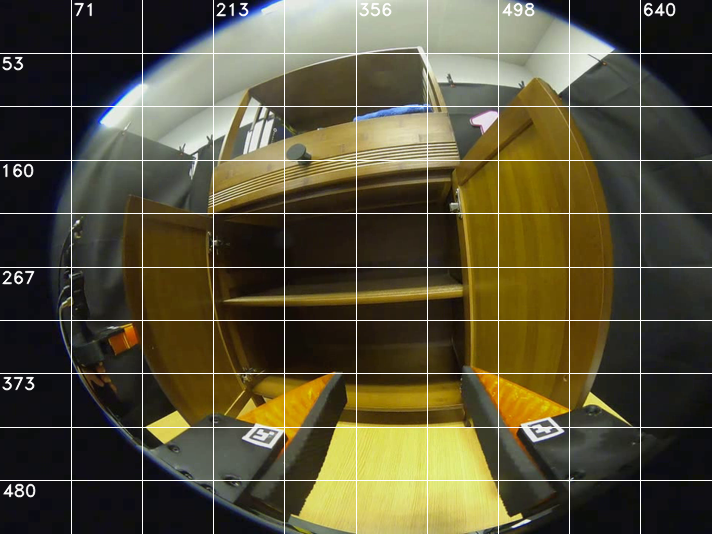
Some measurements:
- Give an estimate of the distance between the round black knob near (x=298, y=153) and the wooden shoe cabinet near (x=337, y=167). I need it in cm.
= 8.0
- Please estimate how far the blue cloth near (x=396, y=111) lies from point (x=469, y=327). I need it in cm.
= 50.0
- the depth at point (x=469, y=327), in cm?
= 34.1
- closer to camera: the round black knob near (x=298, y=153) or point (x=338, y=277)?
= round black knob near (x=298, y=153)
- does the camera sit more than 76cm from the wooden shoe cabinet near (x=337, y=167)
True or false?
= false
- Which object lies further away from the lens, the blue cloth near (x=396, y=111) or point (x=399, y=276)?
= point (x=399, y=276)
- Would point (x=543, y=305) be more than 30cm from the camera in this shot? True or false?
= false
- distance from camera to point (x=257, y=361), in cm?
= 60.7
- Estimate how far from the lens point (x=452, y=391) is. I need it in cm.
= 43.4
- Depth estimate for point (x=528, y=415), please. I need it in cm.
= 6.2
